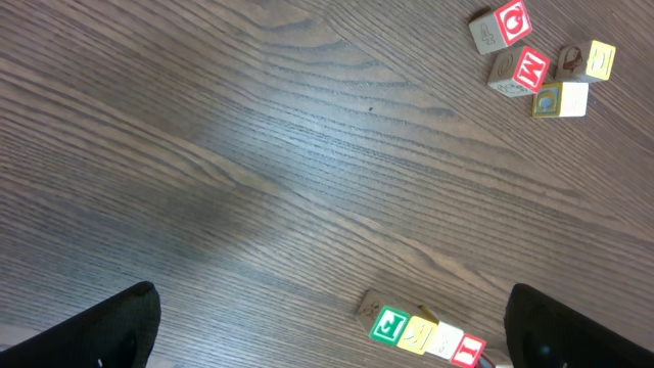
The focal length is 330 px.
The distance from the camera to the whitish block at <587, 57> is 0.295 m.
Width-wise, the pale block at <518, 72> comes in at 0.043 m.
